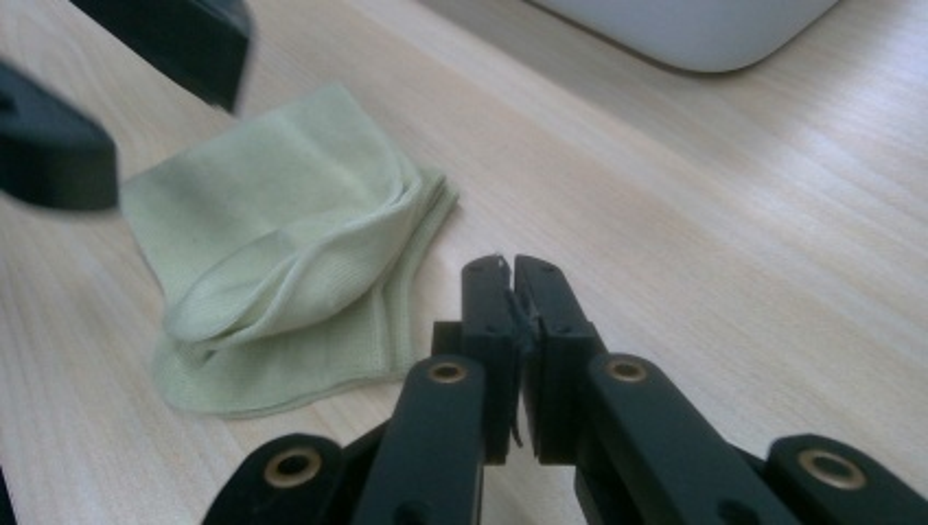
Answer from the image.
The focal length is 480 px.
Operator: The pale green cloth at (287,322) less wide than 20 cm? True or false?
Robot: true
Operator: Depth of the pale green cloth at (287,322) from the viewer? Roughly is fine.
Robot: 0.11 m
